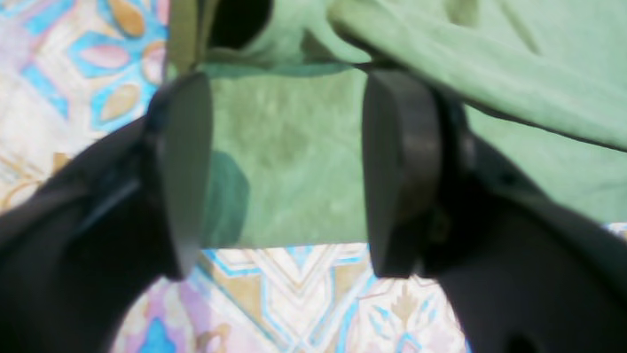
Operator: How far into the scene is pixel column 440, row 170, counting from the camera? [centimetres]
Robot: 8.6 cm.
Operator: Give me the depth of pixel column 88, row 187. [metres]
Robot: 0.078 m.
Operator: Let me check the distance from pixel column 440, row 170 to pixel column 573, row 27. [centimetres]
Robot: 30.7 cm.
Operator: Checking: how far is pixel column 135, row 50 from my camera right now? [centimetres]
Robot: 17.8 cm.
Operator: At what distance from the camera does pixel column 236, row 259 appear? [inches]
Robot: 7.9 in.
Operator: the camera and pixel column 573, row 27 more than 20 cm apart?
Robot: Yes.
